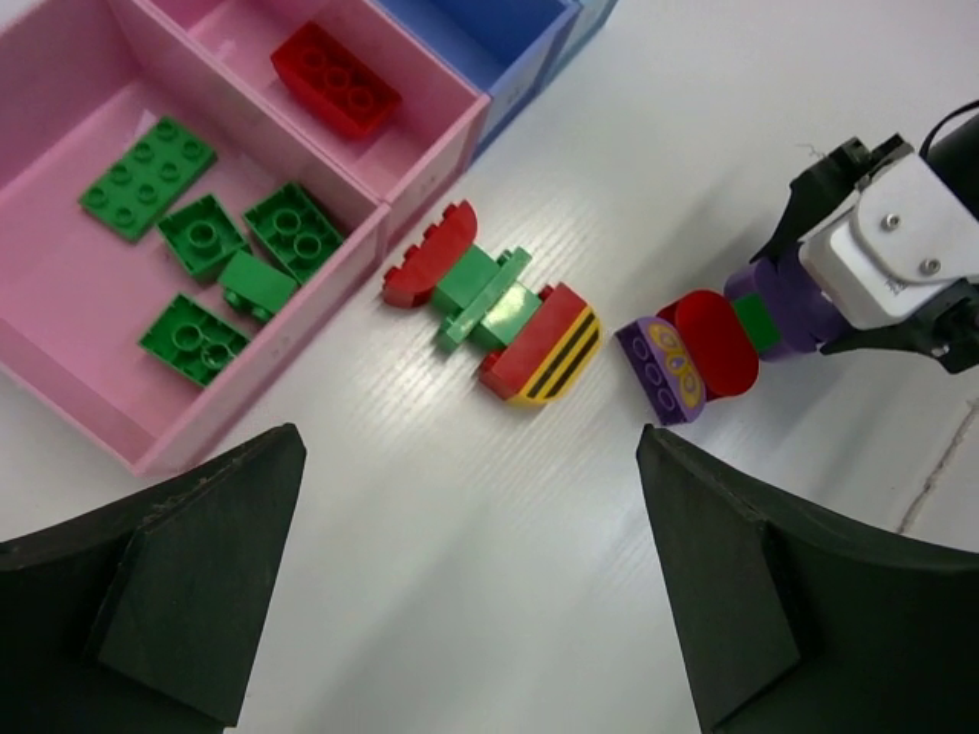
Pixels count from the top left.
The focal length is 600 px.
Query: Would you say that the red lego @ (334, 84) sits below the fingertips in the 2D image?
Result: No
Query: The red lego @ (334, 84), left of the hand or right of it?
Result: Left
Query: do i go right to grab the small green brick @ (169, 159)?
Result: No
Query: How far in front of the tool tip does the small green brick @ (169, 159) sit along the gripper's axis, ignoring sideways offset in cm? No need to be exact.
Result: 20 centimeters
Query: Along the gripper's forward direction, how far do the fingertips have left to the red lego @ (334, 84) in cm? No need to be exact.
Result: 24 centimeters
